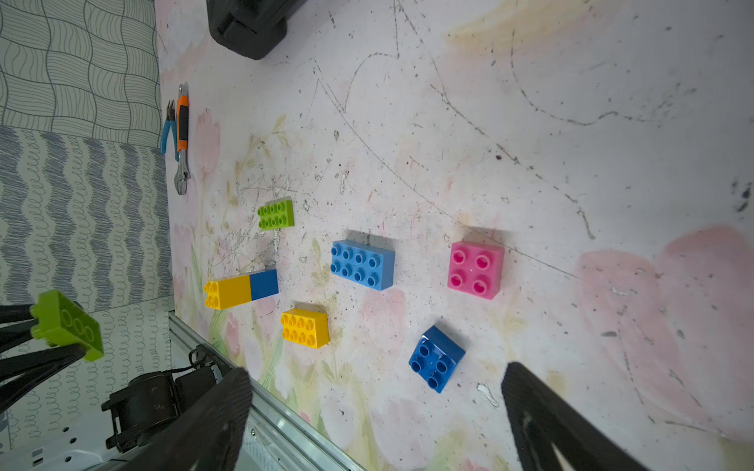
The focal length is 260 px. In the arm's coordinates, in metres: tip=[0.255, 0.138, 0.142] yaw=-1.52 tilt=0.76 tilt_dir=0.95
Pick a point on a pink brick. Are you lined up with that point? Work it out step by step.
Pink brick: pixel (475, 270)
Where the gripper would land if it went straight down: (479, 299)
Offset right in the picture ≈ 0.002 m
Offset up in the picture ≈ 0.024 m
Picture right, in the arm's axes = (cos(yaw), sin(yaw)) = (cos(-1.52), sin(-1.52)) = (0.051, -0.999)
Picture up, in the arm's axes = (-sin(yaw), cos(yaw)) = (0.999, 0.051)
Move = offset right × picture right + offset up × picture up = 0.002 × (0.051, -0.999) + 0.024 × (0.999, 0.051) = (0.024, -0.001) m
Goal = tip + move = (0.255, 0.138) + (0.024, -0.001) = (0.279, 0.137) m
Length of the move = √(0.024² + (-0.001)²) = 0.024 m
Lined up (within 0.02 m)? 0.024 ≥ 0.02, so no
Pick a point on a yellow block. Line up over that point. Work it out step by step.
Yellow block: pixel (304, 324)
Where the gripper would land if it went straight down: (479, 299)
Offset right in the picture ≈ -0.192 m
Offset up in the picture ≈ -0.057 m
Picture right, in the arm's axes = (cos(yaw), sin(yaw)) = (cos(-1.52), sin(-1.52)) = (0.051, -0.999)
Picture up, in the arm's axes = (-sin(yaw), cos(yaw)) = (0.999, 0.051)
Move = offset right × picture right + offset up × picture up = -0.192 × (0.051, -0.999) + (-0.057) × (0.999, 0.051) = (-0.067, 0.189) m
Goal = tip + move = (0.255, 0.138) + (-0.067, 0.189) = (0.188, 0.327) m
Length of the move = √((-0.067)² + 0.189²) = 0.201 m
Already lined up (within 0.02 m)? 0.201 ≥ 0.02, so no
